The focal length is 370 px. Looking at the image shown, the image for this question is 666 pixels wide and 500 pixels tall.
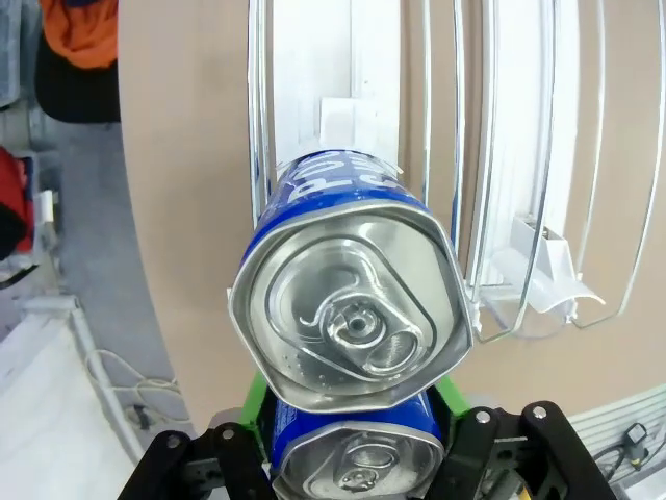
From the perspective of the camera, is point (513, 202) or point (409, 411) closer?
point (409, 411)

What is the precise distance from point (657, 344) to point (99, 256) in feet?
4.79

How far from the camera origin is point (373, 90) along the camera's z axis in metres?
0.18

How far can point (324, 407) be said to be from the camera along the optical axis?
83 mm

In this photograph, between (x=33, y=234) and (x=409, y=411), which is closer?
(x=409, y=411)

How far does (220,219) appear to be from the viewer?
208mm

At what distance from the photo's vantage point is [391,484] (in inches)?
3.99

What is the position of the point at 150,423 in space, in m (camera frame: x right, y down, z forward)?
(-0.858, 0.694, 1.455)

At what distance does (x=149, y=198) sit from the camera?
7.84 inches

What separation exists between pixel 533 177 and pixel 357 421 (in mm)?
185

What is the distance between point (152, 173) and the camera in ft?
0.63

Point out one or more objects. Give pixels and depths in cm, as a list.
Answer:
- gripped can (354, 467): 9.6 cm

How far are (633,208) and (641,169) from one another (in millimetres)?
32

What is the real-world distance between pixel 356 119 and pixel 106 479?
6.168 ft

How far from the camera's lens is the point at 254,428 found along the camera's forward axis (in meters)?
0.10

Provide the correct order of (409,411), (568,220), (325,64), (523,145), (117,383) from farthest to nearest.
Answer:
(117,383) → (568,220) → (523,145) → (325,64) → (409,411)

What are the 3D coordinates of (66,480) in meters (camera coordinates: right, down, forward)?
(-1.102, 0.848, 1.048)

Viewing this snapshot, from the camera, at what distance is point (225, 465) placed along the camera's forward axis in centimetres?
8.6
